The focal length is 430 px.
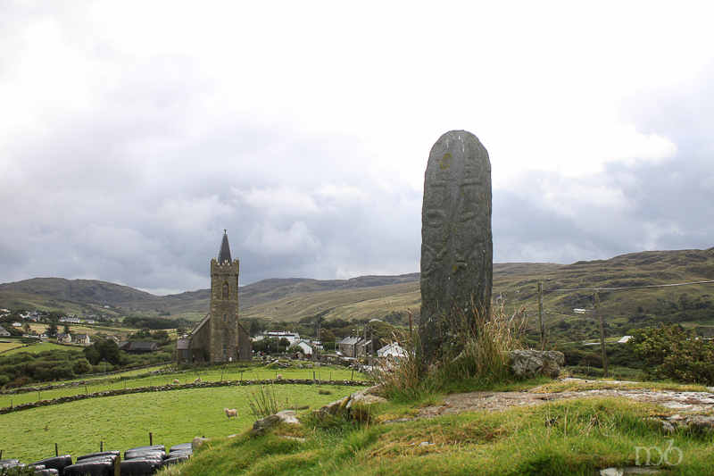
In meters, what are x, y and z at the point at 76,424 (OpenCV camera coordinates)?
(-16.38, 10.89, 25.23)

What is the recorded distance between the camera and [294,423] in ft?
24.9

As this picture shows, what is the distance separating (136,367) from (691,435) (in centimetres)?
7906

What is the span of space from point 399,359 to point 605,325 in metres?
51.7

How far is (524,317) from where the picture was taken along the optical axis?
8117mm

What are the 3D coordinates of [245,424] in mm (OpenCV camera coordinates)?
(-4862, 8162, 18922)

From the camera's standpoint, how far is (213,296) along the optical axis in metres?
67.7

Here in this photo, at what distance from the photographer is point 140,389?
39.6 metres

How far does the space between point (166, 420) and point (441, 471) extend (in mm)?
24108

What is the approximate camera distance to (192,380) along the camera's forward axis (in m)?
45.7

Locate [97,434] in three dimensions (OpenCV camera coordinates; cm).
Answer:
(-1291, 978, 2153)

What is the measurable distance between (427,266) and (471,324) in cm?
140

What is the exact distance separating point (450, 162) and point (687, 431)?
608 centimetres

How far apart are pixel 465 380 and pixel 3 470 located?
8545mm

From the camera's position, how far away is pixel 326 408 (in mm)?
7656

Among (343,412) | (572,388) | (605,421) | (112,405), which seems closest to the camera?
(605,421)

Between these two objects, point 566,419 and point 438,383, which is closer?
point 566,419

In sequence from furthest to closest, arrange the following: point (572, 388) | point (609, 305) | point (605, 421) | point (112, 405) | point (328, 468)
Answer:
point (609, 305) > point (112, 405) > point (572, 388) > point (328, 468) > point (605, 421)

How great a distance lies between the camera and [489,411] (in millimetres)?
5387

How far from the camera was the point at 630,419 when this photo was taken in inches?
167

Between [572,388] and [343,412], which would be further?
[343,412]

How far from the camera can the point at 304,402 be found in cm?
2455

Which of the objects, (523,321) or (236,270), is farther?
(236,270)
